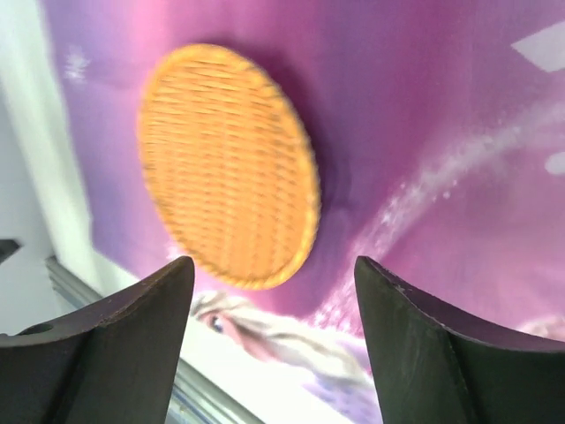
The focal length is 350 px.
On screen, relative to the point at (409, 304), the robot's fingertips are higher.
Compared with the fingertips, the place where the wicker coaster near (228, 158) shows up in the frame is higher.
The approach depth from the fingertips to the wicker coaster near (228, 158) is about 4.5 inches.
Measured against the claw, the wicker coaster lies left.
